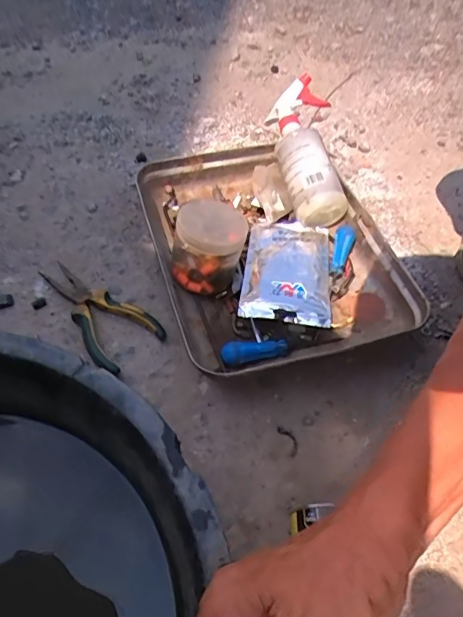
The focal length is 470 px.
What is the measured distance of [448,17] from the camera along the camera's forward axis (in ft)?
3.54

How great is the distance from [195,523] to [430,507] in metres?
0.15

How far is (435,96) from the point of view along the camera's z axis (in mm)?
903

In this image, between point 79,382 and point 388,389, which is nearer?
point 79,382

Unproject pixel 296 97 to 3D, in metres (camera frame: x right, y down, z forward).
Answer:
(0.096, -0.312, 0.690)

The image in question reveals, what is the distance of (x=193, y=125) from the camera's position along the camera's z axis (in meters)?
0.83

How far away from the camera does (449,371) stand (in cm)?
30.6

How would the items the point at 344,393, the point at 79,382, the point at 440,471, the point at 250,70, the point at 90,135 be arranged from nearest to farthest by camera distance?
the point at 440,471 < the point at 79,382 < the point at 344,393 < the point at 90,135 < the point at 250,70

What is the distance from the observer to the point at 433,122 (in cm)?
84.6

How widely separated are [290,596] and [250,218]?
1.755 feet

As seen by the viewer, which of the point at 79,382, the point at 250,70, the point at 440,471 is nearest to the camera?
the point at 440,471

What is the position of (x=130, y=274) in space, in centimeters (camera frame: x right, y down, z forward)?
(-13.5, -4.5, 62.0)

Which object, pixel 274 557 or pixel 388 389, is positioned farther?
pixel 388 389

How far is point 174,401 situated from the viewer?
508 millimetres

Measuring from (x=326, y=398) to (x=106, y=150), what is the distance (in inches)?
21.69

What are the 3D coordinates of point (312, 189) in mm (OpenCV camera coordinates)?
(105, -154, 605)

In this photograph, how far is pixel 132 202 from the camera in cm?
71.4

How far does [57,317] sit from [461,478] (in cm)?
45.8

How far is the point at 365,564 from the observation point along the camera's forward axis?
22.2cm

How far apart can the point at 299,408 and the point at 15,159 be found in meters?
0.59

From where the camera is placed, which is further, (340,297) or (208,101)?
(208,101)

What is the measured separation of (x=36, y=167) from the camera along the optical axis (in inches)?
29.20

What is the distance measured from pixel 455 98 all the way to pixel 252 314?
67.5cm
